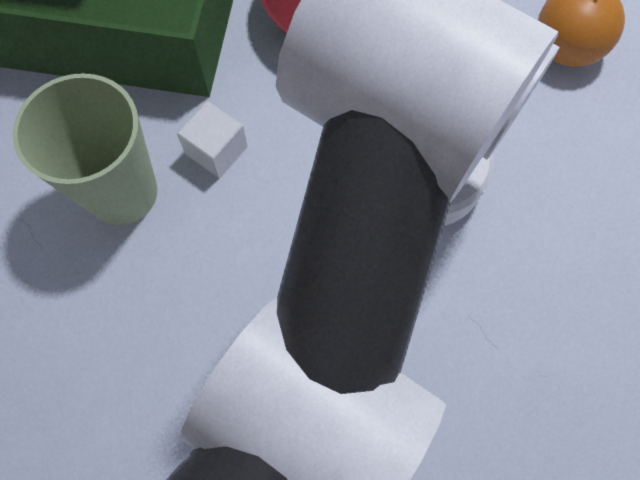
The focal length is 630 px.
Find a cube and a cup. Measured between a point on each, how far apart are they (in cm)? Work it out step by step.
Cube: pixel (213, 139), depth ≈ 46.2 cm
Cup: pixel (86, 143), depth ≈ 45.5 cm
Offset across the image ≈ 9.0 cm
Depth offset = 46.2 - 45.5 = 0.7 cm
Total distance = √(offset across the image² + depth offset²) = √(9.0² + 0.7²) = 9.0 cm
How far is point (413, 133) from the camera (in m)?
0.21
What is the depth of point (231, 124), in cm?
46.6
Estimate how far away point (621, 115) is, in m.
0.51
